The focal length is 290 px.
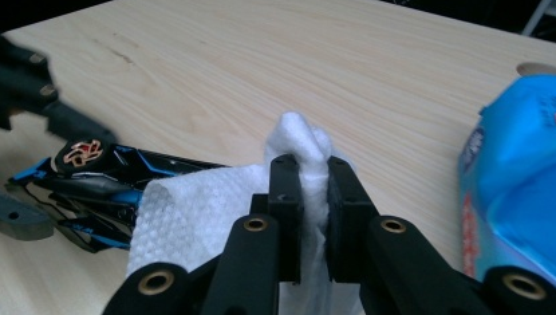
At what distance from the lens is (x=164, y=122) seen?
0.250m

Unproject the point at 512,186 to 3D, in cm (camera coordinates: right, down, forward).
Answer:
(10.8, 1.4, 13.2)

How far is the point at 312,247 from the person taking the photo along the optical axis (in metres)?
0.086

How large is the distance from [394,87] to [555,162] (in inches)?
6.41

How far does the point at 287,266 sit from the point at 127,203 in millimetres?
77

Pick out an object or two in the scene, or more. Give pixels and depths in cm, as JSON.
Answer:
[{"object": "wipe", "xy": [196, 203], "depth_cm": 9.1}]

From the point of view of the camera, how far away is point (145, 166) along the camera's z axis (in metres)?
0.119

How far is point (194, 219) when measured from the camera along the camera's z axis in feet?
0.296

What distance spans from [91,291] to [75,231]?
0.114 ft

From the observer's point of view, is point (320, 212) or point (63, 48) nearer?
point (320, 212)

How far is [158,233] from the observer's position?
0.089 metres

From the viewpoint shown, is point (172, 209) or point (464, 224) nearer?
point (172, 209)

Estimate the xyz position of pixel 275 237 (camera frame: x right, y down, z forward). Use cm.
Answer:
(-0.1, 1.7, 6.2)

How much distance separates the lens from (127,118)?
10.03 inches

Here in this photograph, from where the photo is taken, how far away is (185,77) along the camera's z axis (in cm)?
29.9

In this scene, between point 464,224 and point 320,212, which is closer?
point 320,212

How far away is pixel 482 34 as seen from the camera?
0.353 meters

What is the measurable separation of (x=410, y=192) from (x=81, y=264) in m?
0.207
